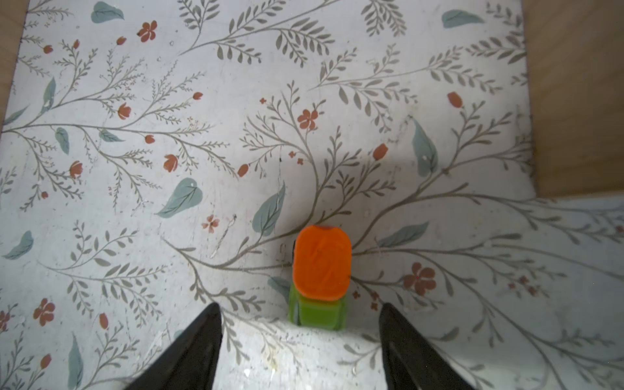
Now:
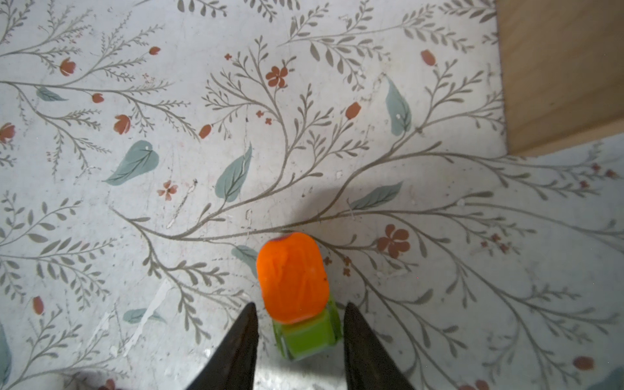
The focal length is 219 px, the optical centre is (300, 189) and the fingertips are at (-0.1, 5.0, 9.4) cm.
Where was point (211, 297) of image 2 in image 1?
[249, 322]
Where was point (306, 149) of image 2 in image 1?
[335, 188]
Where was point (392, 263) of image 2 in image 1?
[418, 300]
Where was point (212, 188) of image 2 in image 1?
[249, 223]
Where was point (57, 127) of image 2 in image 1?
[116, 165]
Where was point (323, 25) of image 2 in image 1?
[351, 69]
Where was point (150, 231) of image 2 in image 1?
[196, 260]
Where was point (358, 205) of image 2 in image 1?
[385, 243]
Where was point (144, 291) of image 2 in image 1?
[191, 313]
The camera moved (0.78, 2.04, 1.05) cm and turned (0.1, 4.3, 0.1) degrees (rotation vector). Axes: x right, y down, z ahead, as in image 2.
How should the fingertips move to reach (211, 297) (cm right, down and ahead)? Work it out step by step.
Match in image 1: (249, 322)
Lens distortion: small
With the camera's turn undone = (249, 322) rotated by (-0.1, -4.3, -0.1) degrees = (232, 325)
Parallax in y = 325 − 297 = 28 px
Pixels from centre = 325 − 189 = 136 px
Depth = (focal length × move down − pixels from centre × move ahead) / parallax = (219 × 2.04 − 136 × 1.05) / 28 = (446.76 − 142.8) / 28 = 303.96 / 28 = 10.9 cm
Right of the camera ≈ -4.4 cm
Down from the camera ≈ 5.0 cm
From the fingertips = (right, down, depth) − fingertips = (-4.4, 5.0, 10.9) − (-0.1, 5.0, 9.4) = (-4.3, 0.0, 1.5) cm
If I closed now, would that point be between the fingertips? maybe
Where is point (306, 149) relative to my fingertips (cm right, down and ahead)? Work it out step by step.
Match in image 1: (335, 188)
Lens distortion: small
With the camera's turn undone = (335, 188) rotated by (-0.1, -4.3, -0.1) degrees = (318, 188)
Parallax in y = 188 − 149 = 39 px
Pixels from centre = 188 − 189 = -1 px
Depth = (focal length × move down − pixels from centre × move ahead) / parallax = (219 × 2.04 − (-1) × 1.05) / 39 = (446.76 − (-1.05)) / 39 = 447.81 / 39 = 11.5 cm
Right of the camera = (x − centre x) × depth / focal length = (306 − 300) × 11.5 / 219 = 0.3 cm
Down from the camera = (y − centre y) × depth / focal length = (149 − 189) × 11.5 / 219 = -2.1 cm
From the fingertips = (right, down, depth) − fingertips = (0.3, -2.1, 11.5) − (-0.1, 5.0, 9.4) = (0.4, -7.1, 2.1) cm
If I closed now, would that point be between the fingertips? no
